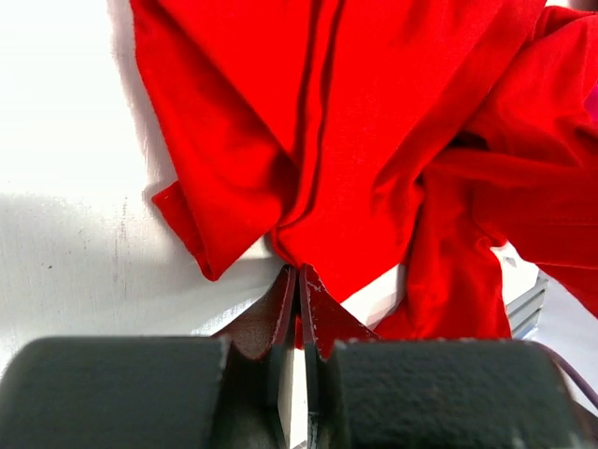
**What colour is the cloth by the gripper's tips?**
Bright red

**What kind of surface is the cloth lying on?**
It is lying on a smooth, white surface.

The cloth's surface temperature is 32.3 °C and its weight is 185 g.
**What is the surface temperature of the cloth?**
32.3 °C

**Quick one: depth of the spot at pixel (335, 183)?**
12.9 cm.

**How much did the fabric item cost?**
The photo can't show what the fabric item cost.

